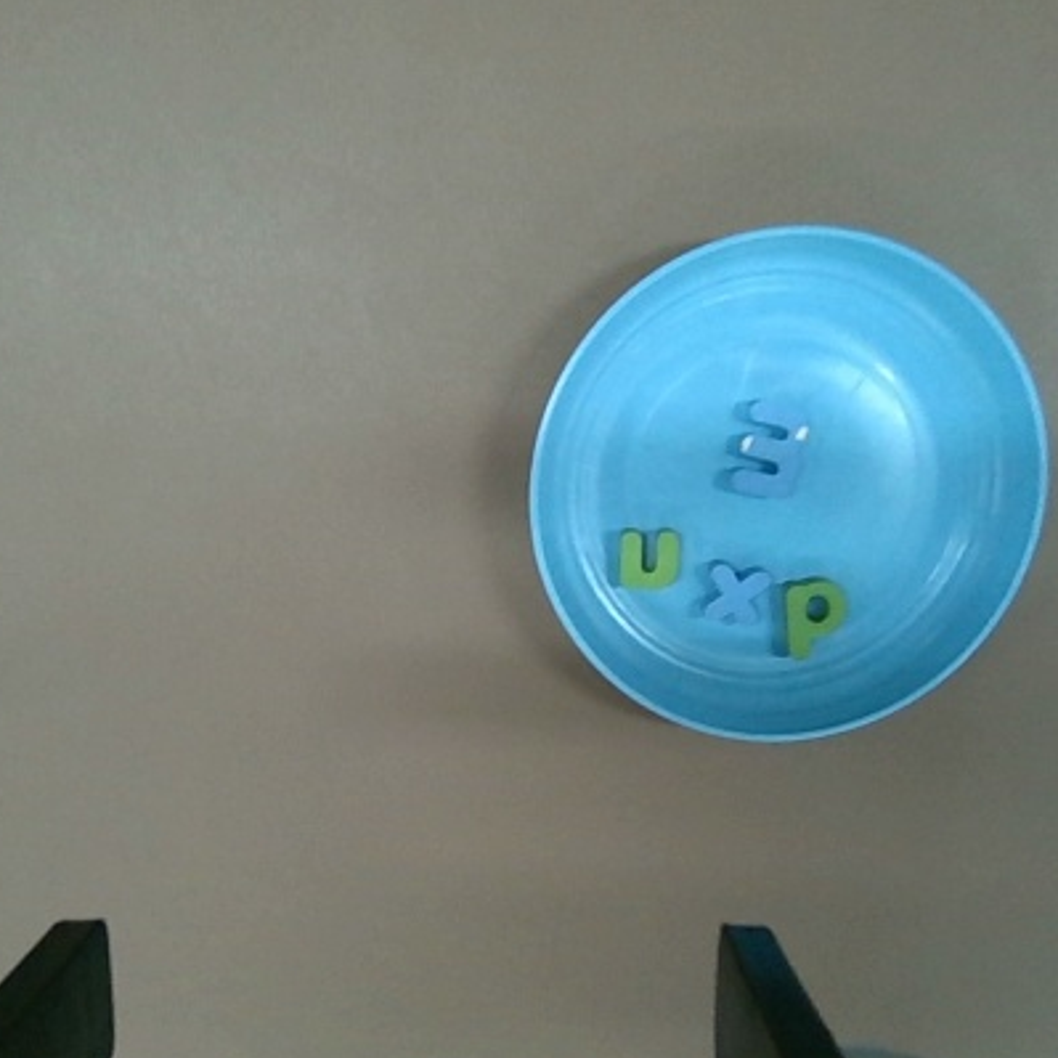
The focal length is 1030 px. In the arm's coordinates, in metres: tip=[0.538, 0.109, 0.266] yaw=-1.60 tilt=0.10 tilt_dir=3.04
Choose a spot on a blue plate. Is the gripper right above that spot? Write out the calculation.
Blue plate: pixel (791, 483)
Where the gripper would land: (458, 622)
Offset right in the image ≈ 0.135 m
Offset up in the image ≈ 0.057 m
Image right, in the arm's axes = (cos(yaw), sin(yaw)) = (cos(-1.60), sin(-1.60)) = (-0.029, -1.000)
Image up, in the arm's axes = (-sin(yaw), cos(yaw)) = (1.000, -0.029)
Move = offset right · image right + offset up · image up = 0.135 · (-0.029, -1.000) + 0.057 · (1.000, -0.029) = (0.053, -0.137) m
New position = tip + move = (0.538, 0.109) + (0.053, -0.137) = (0.591, -0.028) m
Distance to move = √(0.053² + (-0.137)²) = 0.147 m
Lined up (within 0.02 m)? 0.147 ≥ 0.02, so no
